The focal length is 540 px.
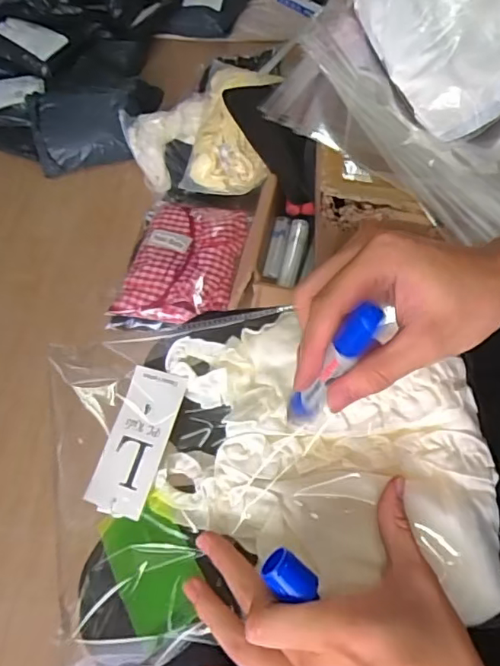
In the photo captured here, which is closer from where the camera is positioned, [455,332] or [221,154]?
[455,332]

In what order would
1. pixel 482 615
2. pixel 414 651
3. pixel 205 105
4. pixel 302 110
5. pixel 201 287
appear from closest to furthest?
pixel 414 651
pixel 482 615
pixel 302 110
pixel 201 287
pixel 205 105

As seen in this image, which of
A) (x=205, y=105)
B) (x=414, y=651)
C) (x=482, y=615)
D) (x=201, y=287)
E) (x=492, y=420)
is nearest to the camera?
(x=414, y=651)

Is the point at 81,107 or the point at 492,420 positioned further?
the point at 81,107

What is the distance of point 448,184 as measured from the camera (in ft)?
1.746

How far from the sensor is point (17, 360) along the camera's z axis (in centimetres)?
112.4

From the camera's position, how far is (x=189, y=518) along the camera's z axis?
38.6 centimetres

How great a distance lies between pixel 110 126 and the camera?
1.291 m

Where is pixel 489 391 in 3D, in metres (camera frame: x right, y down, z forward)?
(0.176, 0.043, 0.394)

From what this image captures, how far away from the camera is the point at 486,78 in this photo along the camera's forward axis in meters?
0.540

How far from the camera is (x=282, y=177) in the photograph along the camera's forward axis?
95.7cm

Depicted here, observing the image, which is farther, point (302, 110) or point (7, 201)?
point (7, 201)

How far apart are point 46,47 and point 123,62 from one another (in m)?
0.192

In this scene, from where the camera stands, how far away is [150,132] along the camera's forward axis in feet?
4.038

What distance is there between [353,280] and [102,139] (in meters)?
1.179

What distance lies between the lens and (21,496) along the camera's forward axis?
985 mm

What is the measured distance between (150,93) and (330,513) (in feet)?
4.441

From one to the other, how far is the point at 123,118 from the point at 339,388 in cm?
118.6

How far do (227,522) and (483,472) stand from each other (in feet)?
0.554

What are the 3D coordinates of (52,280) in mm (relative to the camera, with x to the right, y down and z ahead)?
(-424, -116, 1186)

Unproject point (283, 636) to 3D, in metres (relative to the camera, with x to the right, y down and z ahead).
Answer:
(0.017, 0.148, 0.280)

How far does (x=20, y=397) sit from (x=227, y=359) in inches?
32.05

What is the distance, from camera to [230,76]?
114.1 centimetres
